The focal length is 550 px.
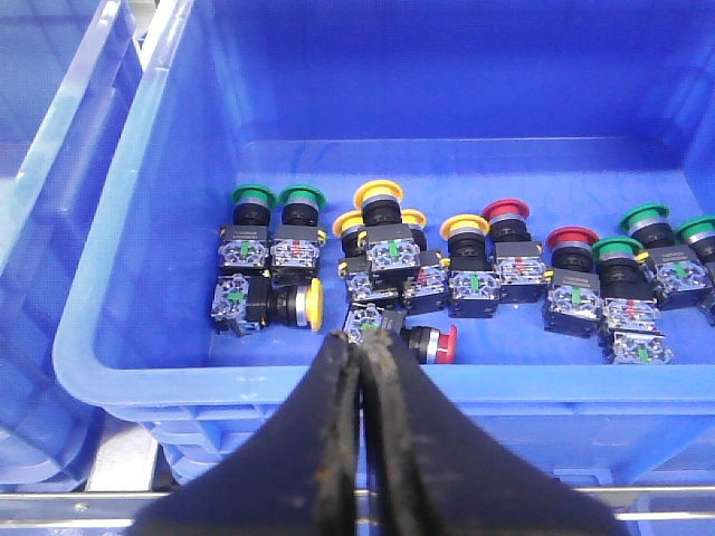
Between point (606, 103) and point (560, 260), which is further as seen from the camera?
point (606, 103)

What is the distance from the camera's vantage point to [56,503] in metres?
0.32

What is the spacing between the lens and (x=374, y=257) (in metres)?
0.38

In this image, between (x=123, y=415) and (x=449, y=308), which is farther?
(x=449, y=308)

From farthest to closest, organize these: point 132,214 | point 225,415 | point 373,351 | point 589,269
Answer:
point 589,269, point 132,214, point 225,415, point 373,351

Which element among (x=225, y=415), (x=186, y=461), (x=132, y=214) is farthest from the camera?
(x=186, y=461)

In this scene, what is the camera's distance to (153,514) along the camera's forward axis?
53 millimetres

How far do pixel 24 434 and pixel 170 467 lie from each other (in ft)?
0.28

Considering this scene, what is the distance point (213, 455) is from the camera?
0.28 meters

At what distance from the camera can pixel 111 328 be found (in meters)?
0.24

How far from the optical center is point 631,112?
0.49 metres

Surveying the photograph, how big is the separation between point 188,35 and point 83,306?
210 mm

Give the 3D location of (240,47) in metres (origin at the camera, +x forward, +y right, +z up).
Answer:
(0.437, -0.093, 0.155)

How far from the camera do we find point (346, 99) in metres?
0.48

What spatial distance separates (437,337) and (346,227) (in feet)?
0.38

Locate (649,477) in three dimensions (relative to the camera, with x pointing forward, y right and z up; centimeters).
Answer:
(32.8, 17.3, -13.9)

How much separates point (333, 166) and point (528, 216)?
0.581 feet

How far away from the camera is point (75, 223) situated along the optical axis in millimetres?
299

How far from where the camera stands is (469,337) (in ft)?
1.31

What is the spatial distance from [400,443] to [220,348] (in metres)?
0.34

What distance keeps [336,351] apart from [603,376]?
0.497 feet

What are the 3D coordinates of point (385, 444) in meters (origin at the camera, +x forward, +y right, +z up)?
(0.079, 0.004, -0.029)

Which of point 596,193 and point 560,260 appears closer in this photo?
point 560,260
